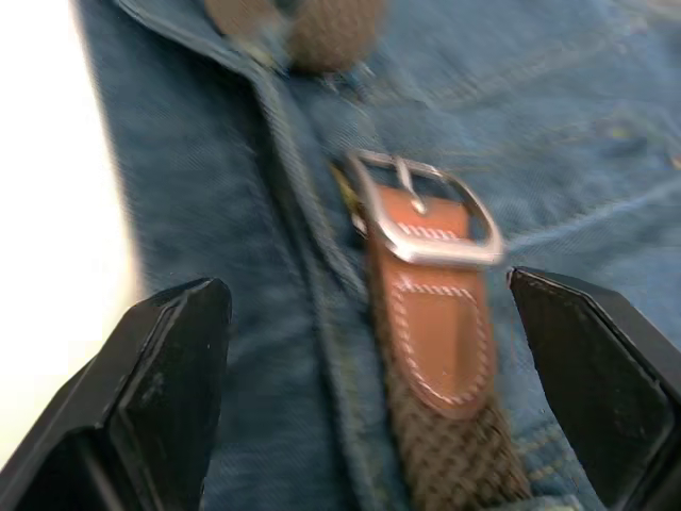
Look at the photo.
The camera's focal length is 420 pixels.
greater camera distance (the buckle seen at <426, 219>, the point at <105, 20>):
point at <105, 20>
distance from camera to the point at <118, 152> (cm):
13.8
